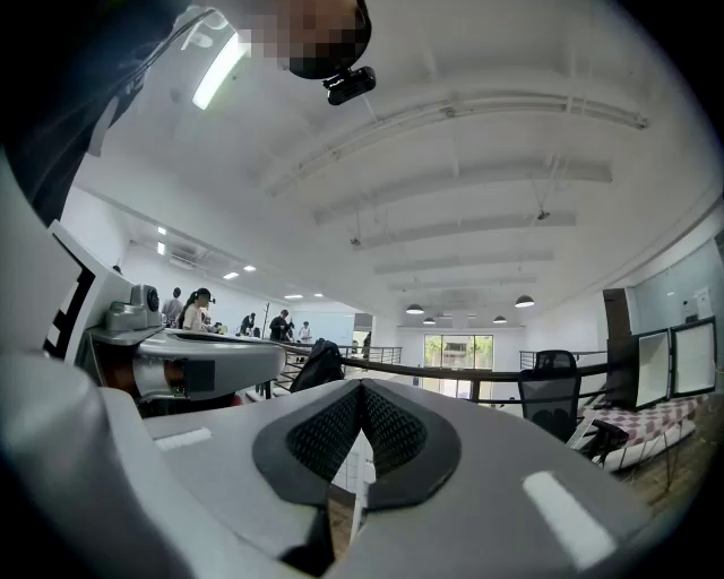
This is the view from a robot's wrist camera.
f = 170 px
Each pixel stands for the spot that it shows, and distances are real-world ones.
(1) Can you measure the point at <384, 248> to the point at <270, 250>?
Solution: Estimated: 2.45 m.
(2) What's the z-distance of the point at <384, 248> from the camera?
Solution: That's 3.94 m.
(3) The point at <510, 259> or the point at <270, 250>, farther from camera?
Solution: It's the point at <510, 259>.
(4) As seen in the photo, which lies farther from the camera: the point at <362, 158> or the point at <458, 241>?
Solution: The point at <458, 241> is the more distant one.
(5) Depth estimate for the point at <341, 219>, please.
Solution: Looks like 3.17 m.
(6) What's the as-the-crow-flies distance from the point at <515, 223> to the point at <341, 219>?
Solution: About 3.40 m, straight-line.
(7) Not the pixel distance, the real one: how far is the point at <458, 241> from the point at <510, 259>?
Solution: Just about 1.51 m.
